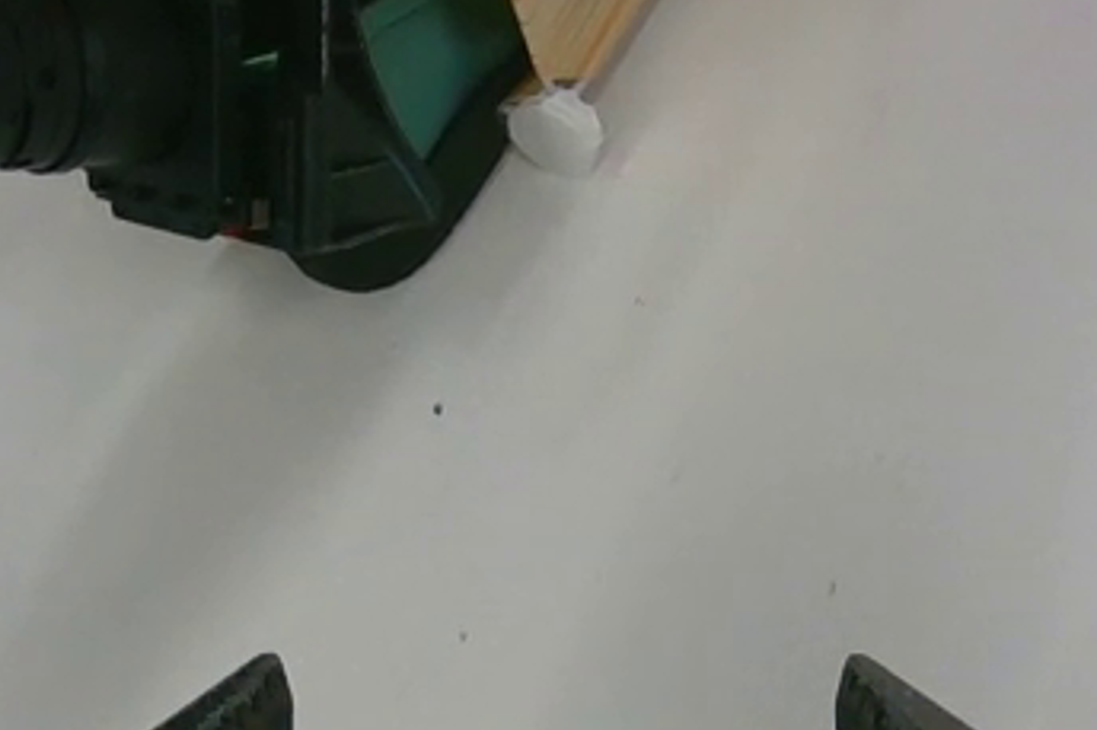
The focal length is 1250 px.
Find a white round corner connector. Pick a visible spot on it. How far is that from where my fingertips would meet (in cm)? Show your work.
Where the fingertips would meet: pixel (558, 687), depth ≈ 14.9 cm
White round corner connector: pixel (556, 129), depth ≈ 46.5 cm
Forward = object depth - fingertip depth = 46.5 - 14.9 = 31.6 cm
Right of the fingertips ≈ -0.5 cm
Down from the fingertips ≈ -16.4 cm
Distance = √(forward² + right² + down²) = √(31.6² + (-0.5)² + (-16.4)²) = 35.6 cm
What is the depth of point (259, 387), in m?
0.471
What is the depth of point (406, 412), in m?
0.452
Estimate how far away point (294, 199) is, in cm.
39.2
